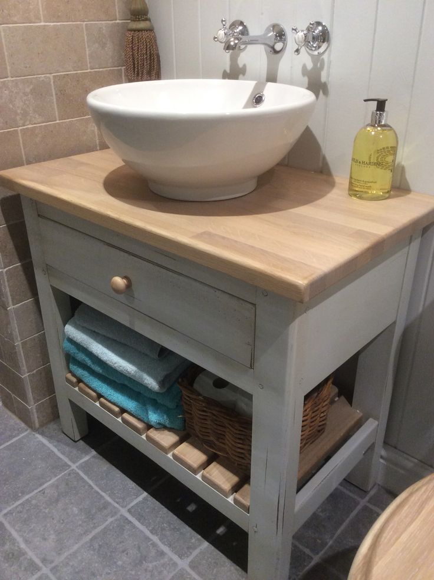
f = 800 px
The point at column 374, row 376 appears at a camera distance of 1.69 metres.
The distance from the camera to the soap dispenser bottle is 1.48 metres.
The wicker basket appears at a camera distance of 1.53 metres.
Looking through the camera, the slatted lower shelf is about 1.60 metres away.
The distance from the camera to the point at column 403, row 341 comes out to 1.69 metres.
